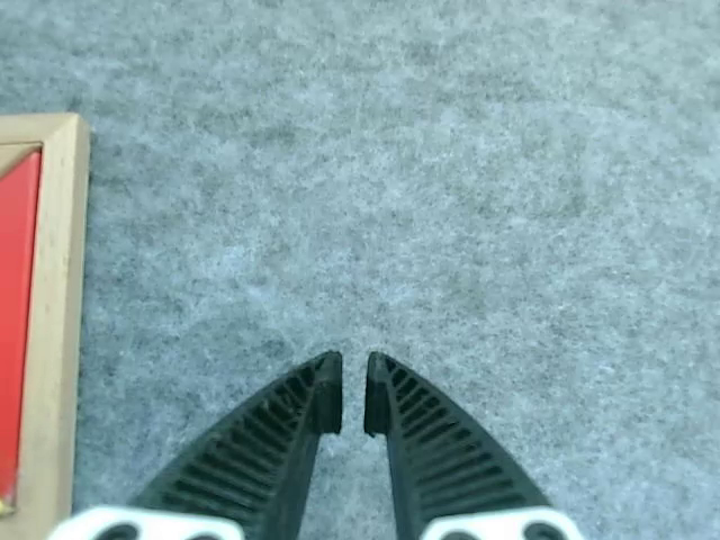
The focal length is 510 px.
**Question:** Please report the distance between the lens and the surface at (491, 369). Answer in millimetres. Return JSON.
**Answer:** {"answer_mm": 148}

**Question:** How far is the surface at (203, 370) from where the picture was taken? Answer in millimetres. Return JSON.
**Answer:** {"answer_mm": 141}

**Question:** How far from the camera would you say the surface at (666, 352) is? Answer in millimetres. Return JSON.
**Answer:** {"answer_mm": 152}

**Question:** i need the depth for the surface at (141, 474)
Answer in millimetres. Return JSON.
**Answer:** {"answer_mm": 134}

**Question:** What depth does the camera see the surface at (83, 455) at? Answer in millimetres. Return JSON.
**Answer:** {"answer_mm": 135}

**Question:** Check which of the surface at (468, 43) and the surface at (91, 263) is farther from the camera. Return JSON.
**Answer:** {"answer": "surface at (468, 43)"}

**Question:** need distance the surface at (91, 263) to the surface at (83, 455)
Answer in millimetres. Return JSON.
**Answer:** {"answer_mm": 53}

